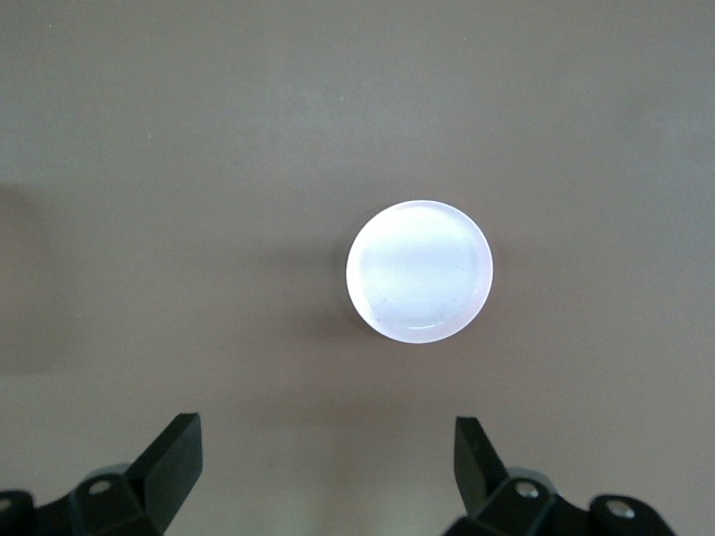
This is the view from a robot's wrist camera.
Pixel column 135, row 260 is how far from the camera in centimetres? Round it. Reply in plain English. Answer: In this image, the depth of pixel column 135, row 260 is roughly 56 centimetres.
camera to pixel column 635, row 482 distance pls
(in centimetres) Round it. Reply in plain English. Answer: The range from the camera to pixel column 635, row 482 is 63 centimetres.
Which is farther out, pixel column 656, row 494 or pixel column 455, row 200? Reply in plain English. Answer: Of the two, pixel column 656, row 494 and pixel column 455, row 200, the farther is pixel column 656, row 494.
distance camera pixel column 532, row 304
(in centimetres) Round it. Reply in plain English. Answer: Measured from the camera, pixel column 532, row 304 is 57 centimetres away.
In this picture, how far from the camera is pixel column 412, row 153 in centimetres? Round it. Reply in plain English. Answer: The z-distance from the camera to pixel column 412, row 153 is 53 centimetres.
How far into the scene is pixel column 553, row 366, counting from the camera in centimetres? Round it. Reply in plain English. Answer: Pixel column 553, row 366 has a depth from the camera of 59 centimetres.
